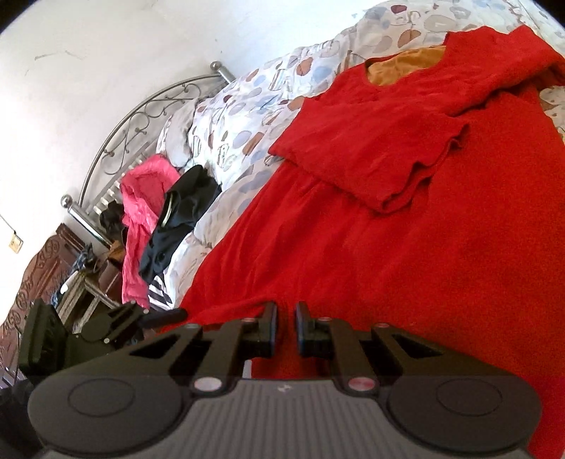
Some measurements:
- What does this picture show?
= A black gripper is in front of a bed with a patterned sheet, where a large red garment is spread out and other clothes hang near the metal bed frame.
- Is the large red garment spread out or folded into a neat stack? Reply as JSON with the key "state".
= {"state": "spread out"}
- For this image, is the black garment located at x=184, y=211 less than 1 m away from the camera? Reply YES or NO.
= YES
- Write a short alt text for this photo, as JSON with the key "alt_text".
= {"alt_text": "Wrist-camera view of a black gripper at a bed with a red garment laid across patterned bedding"}
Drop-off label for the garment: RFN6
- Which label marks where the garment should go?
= RFN6
- how far is the surface at x=323, y=210 from the black garment located at x=184, y=211 in real life
Use m. A rough figure will do. Just the number.
= 0.52
